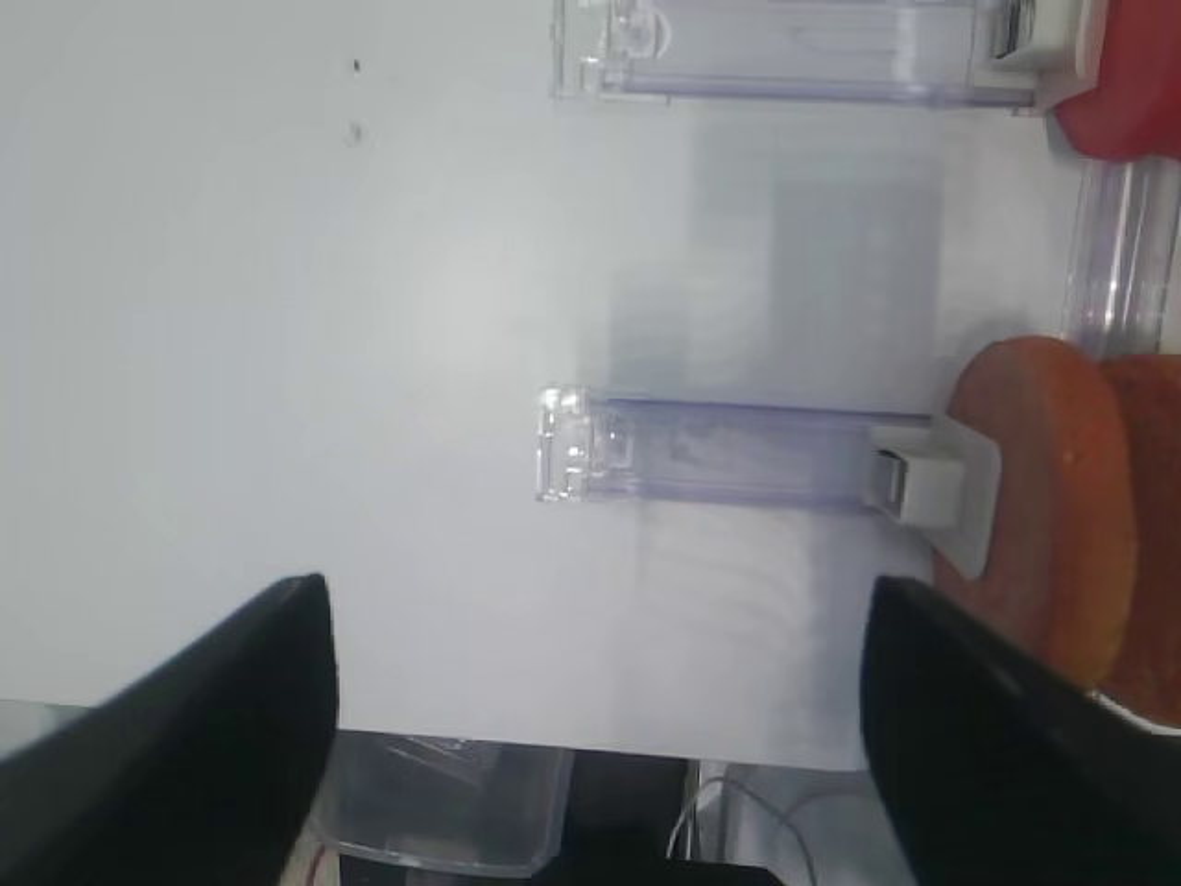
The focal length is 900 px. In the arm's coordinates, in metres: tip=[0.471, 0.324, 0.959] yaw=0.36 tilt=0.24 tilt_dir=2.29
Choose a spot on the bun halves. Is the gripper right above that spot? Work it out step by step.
Bun halves: at (1043, 508)
Where the gripper would land: (636, 402)
Gap right in the image ≈ 0.095 m
Gap up in the image ≈ -0.010 m
Image right, in the arm's axes = (cos(yaw), sin(yaw)) = (cos(0.36), sin(0.36)) = (0.936, 0.352)
Image up, in the arm's axes = (-sin(yaw), cos(yaw)) = (-0.352, 0.936)
Move = gap right × image right + gap up × image up = 0.095 × (0.936, 0.352) + (-0.010) × (-0.352, 0.936) = (0.092, 0.024) m
New position = tip + move = (0.471, 0.324) + (0.092, 0.024) = (0.563, 0.348) m
Distance to move = √(0.092² + 0.024²) = 0.095 m
Lined up (within 0.02 m)? 0.095 ≥ 0.02, so no
